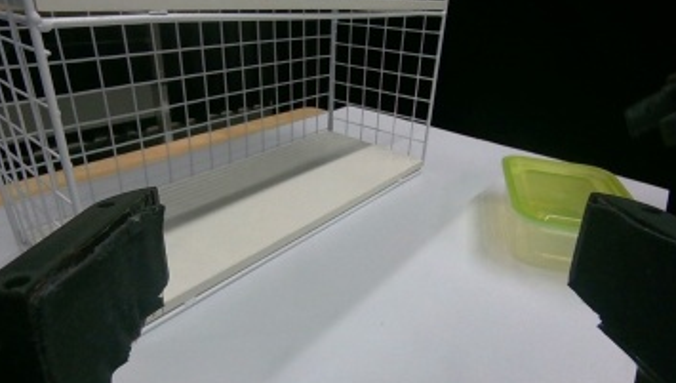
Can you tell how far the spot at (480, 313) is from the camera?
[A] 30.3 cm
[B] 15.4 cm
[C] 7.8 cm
A
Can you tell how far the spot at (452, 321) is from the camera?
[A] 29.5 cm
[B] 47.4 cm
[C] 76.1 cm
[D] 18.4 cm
A
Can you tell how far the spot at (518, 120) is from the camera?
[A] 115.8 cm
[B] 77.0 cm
B
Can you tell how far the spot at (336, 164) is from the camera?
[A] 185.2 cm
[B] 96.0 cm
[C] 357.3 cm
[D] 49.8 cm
D
